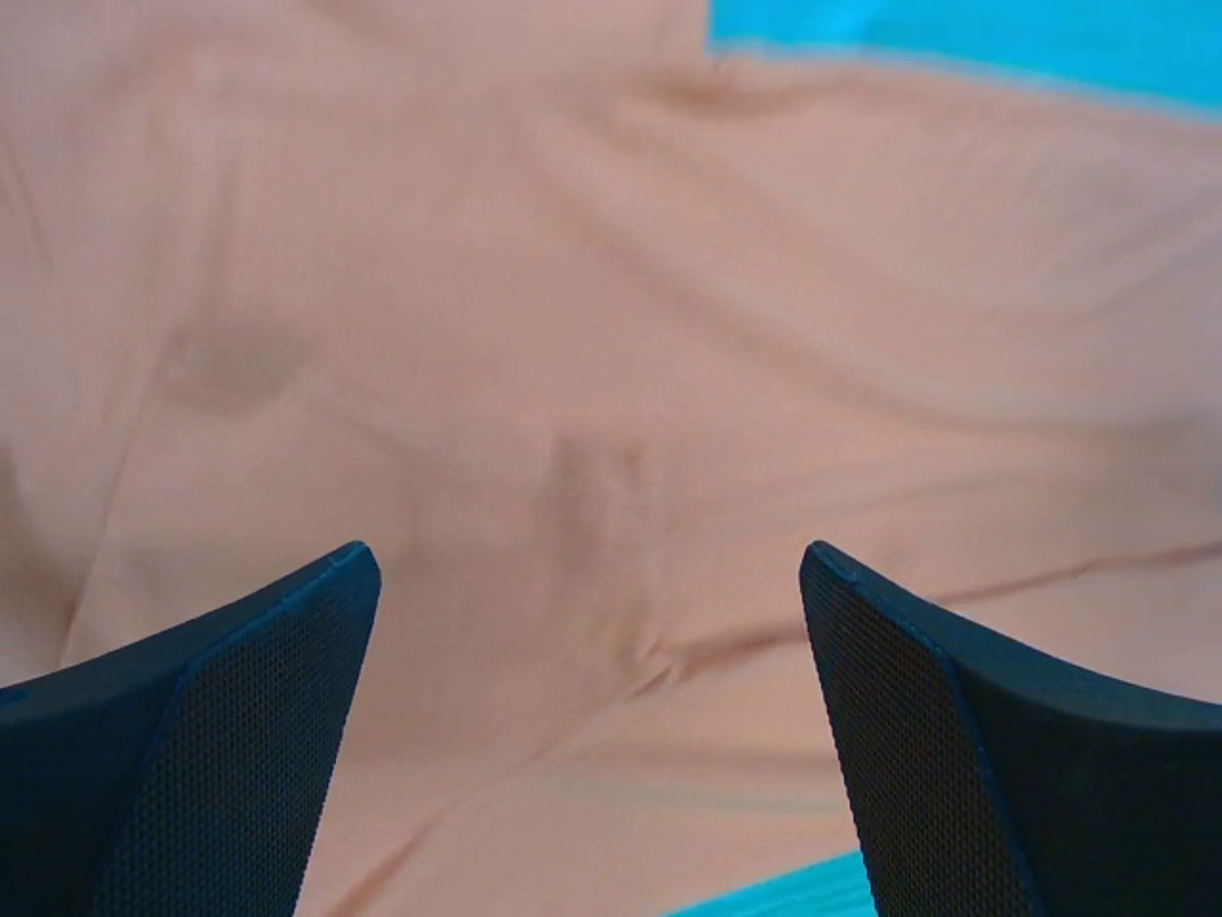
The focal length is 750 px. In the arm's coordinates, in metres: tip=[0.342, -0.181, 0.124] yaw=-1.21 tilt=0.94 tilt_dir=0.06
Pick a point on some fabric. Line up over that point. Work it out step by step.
Fabric: at (558, 304)
Going straight down, the gripper lands at: (478, 527)
Offset right in the image ~ 0.026 m
Offset up in the image ~ 0.075 m
Image right, in the arm's axes = (cos(yaw), sin(yaw)) = (cos(-1.21), sin(-1.21)) = (0.353, -0.936)
Image up, in the arm's axes = (-sin(yaw), cos(yaw)) = (0.936, 0.353)
Move = offset right * image right + offset up * image up = 0.026 * (0.353, -0.936) + 0.075 * (0.936, 0.353) = (0.079, 0.002) m
Target = tip + move = (0.342, -0.181) + (0.079, 0.002) = (0.421, -0.179) m
Distance to move = sqrt(0.079**2 + 0.002**2) = 0.079 m
Lined up before moving (within 0.02 m)? 0.079 >= 0.02, so no
